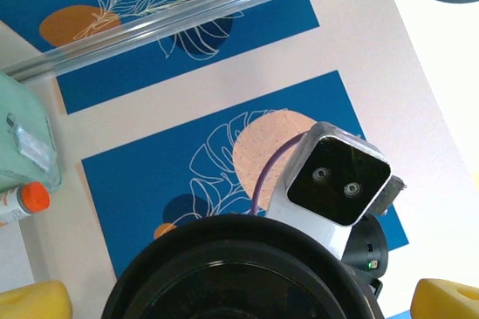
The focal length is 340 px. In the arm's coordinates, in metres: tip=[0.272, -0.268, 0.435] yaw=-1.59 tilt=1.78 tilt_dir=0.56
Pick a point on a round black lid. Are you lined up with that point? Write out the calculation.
Round black lid: at (234, 310)
Going straight down, the gripper lands at: (215, 308)
Offset right in the picture ~ 0.003 m
Offset up in the picture ~ 0.004 m
Picture right, in the arm's axes = (cos(yaw), sin(yaw)) = (cos(-1.59), sin(-1.59)) = (-0.019, -1.000)
Picture up, in the arm's axes = (-sin(yaw), cos(yaw)) = (1.000, -0.019)
Move = offset right * picture right + offset up * picture up = 0.003 * (-0.019, -1.000) + 0.004 * (1.000, -0.019) = (0.004, -0.003) m
Goal = tip + move = (0.272, -0.268) + (0.004, -0.003) = (0.276, -0.271) m
Length of the move = sqrt(0.004**2 + (-0.003)**2) = 0.005 m
Lined up (within 0.02 m)? 0.005 < 0.02, so yes
